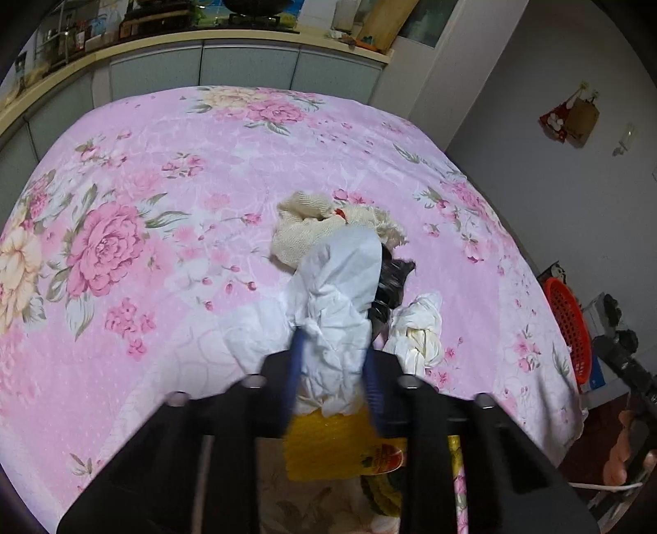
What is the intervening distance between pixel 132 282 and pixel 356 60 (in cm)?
110.6

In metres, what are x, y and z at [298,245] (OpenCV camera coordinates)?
(-0.018, -0.017, 0.150)

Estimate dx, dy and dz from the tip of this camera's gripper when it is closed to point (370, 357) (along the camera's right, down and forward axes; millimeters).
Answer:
(17, -1, -34)

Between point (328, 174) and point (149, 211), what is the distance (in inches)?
6.58

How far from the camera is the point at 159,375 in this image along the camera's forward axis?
0.342 feet

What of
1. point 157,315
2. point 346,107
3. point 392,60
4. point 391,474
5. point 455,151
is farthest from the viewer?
point 455,151

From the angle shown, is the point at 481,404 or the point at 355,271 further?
the point at 355,271

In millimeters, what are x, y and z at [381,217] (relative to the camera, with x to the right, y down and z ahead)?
(36, -38, 168)

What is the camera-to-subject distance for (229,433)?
5.4 cm

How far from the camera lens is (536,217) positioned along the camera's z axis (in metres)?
1.459

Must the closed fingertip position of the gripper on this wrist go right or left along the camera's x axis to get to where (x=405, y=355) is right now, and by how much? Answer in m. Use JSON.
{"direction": "right", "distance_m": 0.046}

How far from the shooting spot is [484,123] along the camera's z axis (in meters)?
1.631

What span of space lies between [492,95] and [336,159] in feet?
7.616

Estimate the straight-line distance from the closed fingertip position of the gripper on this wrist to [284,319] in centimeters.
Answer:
3.0

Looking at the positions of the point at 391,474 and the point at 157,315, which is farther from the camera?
the point at 157,315

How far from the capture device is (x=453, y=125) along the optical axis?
87.8 cm

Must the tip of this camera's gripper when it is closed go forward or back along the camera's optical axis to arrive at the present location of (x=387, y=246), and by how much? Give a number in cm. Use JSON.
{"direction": "forward", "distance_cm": 4.1}

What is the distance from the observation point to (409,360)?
137 mm

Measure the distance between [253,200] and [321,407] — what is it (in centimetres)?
15.9

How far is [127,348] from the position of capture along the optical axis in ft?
0.342

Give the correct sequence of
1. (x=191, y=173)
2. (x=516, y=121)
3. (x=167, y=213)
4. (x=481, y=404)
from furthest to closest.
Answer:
(x=516, y=121) → (x=191, y=173) → (x=167, y=213) → (x=481, y=404)

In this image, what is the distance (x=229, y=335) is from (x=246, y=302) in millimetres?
23

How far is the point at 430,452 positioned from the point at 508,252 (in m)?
0.299

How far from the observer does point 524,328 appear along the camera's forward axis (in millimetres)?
198

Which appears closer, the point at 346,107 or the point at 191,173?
the point at 191,173

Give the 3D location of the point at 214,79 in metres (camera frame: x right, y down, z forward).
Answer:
(-0.414, -0.704, 0.648)

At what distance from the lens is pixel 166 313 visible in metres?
0.123
